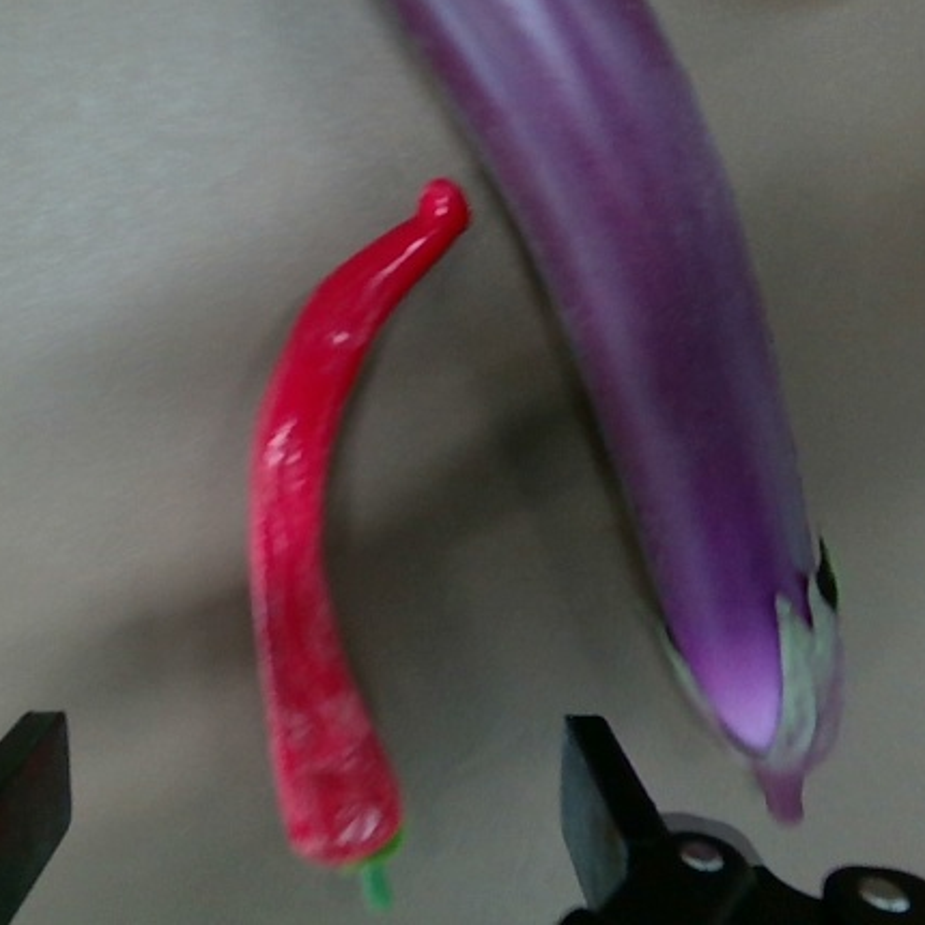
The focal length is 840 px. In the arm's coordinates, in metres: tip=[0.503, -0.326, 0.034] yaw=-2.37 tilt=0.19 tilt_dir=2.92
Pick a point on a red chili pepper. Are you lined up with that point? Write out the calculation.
Red chili pepper: at (336, 786)
Going straight down, the gripper lands at: (313, 674)
Error right in the image ≈ 0.004 m
Error up in the image ≈ -0.026 m
Image right, in the arm's axes = (cos(yaw), sin(yaw)) = (cos(-2.37), sin(-2.37)) = (-0.717, -0.697)
Image up, in the arm's axes = (-sin(yaw), cos(yaw)) = (0.697, -0.717)
Move = error right × image right + error up × image up = 0.004 × (-0.717, -0.697) + (-0.026) × (0.697, -0.717) = (-0.021, 0.016) m
Target = tip + move = (0.503, -0.326) + (-0.021, 0.016) = (0.482, -0.310) m
Length of the move = √((-0.021)² + 0.016²) = 0.026 m
Lined up (within 0.02 m)? 0.026 ≥ 0.02, so no
